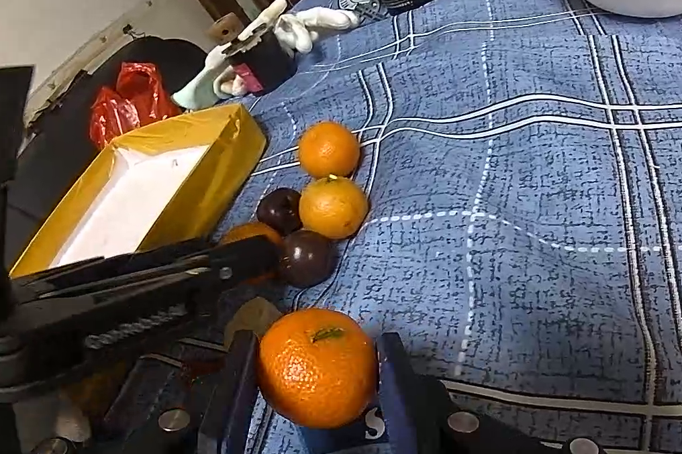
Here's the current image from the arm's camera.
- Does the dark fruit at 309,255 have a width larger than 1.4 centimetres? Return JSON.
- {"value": true}
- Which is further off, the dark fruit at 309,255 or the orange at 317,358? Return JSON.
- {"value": "dark fruit"}
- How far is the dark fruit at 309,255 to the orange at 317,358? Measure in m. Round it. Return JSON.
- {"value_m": 0.09}
